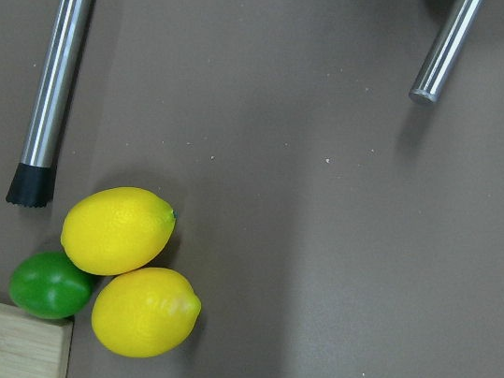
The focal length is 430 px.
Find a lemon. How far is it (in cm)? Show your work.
Position in the image: (120, 226)
Opposite edges: (64, 245), (173, 214)
Apparent size = √((173 − 64)² + (245 − 214)²) = 113 px
Actual size ≈ 8.4 cm
Depth = focal length × actual size ÷ apparent size = 430 × 8.4 ÷ 113 = 32.0 cm
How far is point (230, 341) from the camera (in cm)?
36.3
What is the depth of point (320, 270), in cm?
35.4
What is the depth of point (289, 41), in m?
0.360
